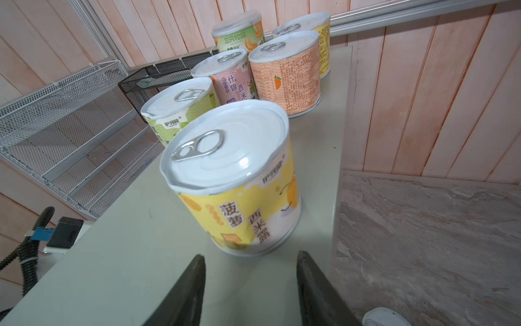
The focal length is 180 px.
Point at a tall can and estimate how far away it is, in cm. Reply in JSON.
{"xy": [226, 165], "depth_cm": 8.5}
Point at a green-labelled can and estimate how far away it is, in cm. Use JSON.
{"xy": [188, 99], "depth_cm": 16.7}
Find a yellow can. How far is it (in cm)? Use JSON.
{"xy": [315, 22], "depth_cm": 22.5}
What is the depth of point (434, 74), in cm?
36.9
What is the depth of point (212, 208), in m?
0.084
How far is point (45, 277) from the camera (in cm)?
14.8
